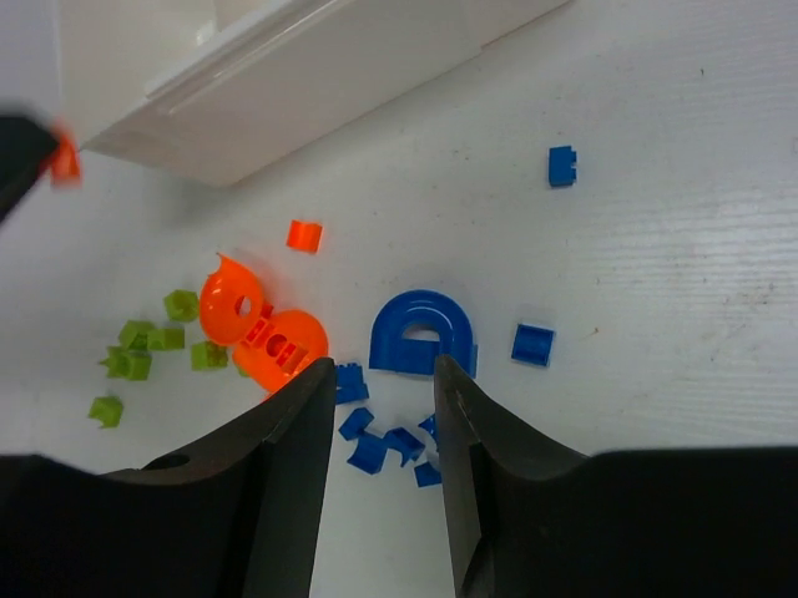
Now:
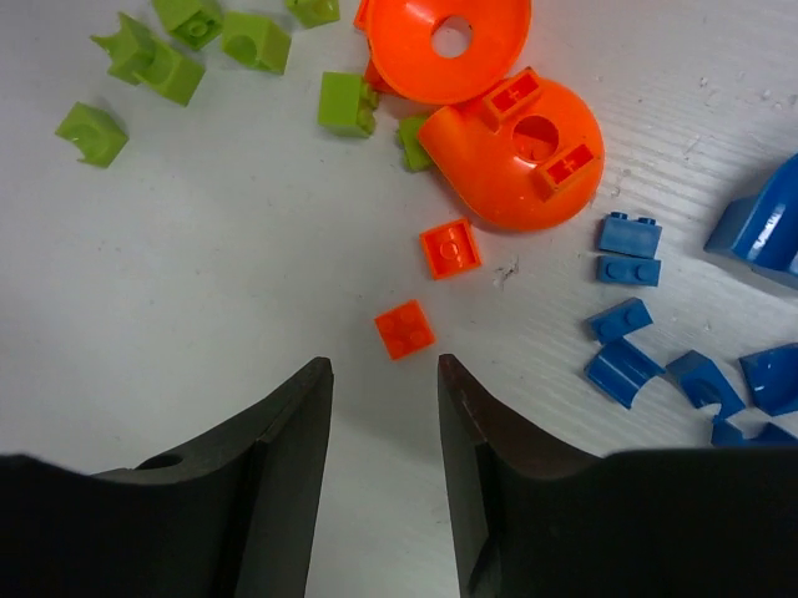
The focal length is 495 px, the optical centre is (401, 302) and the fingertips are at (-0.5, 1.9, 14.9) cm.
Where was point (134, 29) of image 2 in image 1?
[113, 352]
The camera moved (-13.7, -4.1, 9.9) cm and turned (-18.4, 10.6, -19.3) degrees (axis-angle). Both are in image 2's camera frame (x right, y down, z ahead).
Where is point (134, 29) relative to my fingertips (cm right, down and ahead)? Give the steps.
Same point in image 1: (113, 352)
Lens distortion: small
Without the rotation = (113, 352) rotated by (18.4, -10.6, 19.3) degrees = (-18, 51)
Disparity in x = -18 − 134 = -152 px
Pixels from centre = -18 − 401 = -419 px
Depth = (focal length × move right − pixels from centre × move ahead) ÷ disparity = (495 × (-13.7) − (-419) × 9.9) ÷ (-152) = (-6781.5 − (-4148.1)) ÷ (-152) = -2633.4 ÷ (-152) = 17.3 cm
Right of the camera ≈ -9.5 cm
Down from the camera ≈ -9.7 cm
Offset = (right, down, depth) − fingertips = (-9.5, -9.7, 17.3) − (-0.5, 1.9, 14.9) = (-9.0, -11.6, 2.4) cm
Between the fingers? no
